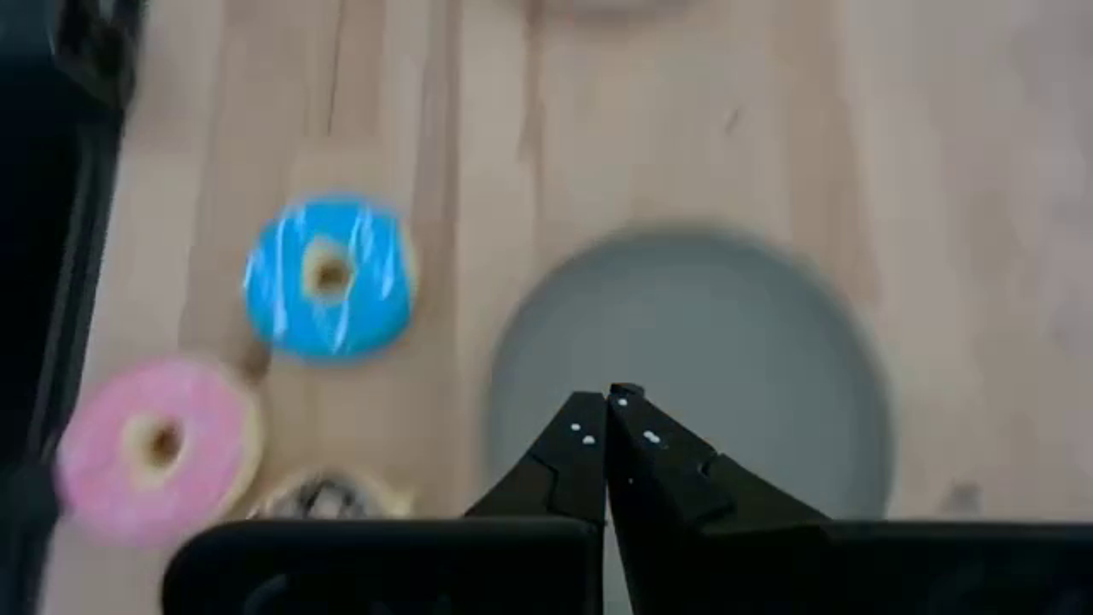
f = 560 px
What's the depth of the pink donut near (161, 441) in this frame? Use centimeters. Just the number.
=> 25.0
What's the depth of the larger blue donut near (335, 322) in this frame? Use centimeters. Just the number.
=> 25.6
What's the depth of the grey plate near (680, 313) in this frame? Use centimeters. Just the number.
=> 28.9
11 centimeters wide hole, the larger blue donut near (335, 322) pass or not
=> Yes
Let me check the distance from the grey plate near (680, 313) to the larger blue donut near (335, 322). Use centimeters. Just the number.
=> 17.1
